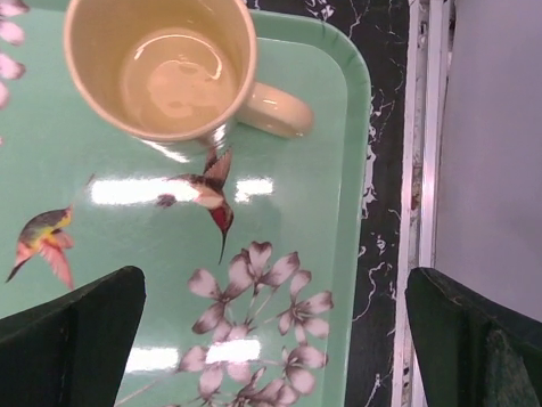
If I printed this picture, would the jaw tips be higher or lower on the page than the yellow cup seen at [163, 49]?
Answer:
lower
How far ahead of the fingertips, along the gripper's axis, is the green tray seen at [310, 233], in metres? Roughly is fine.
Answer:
0.11 metres
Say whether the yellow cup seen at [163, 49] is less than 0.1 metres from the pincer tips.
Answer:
no
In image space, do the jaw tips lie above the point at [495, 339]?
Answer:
yes
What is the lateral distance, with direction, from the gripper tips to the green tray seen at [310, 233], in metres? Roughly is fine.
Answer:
0.02 metres right
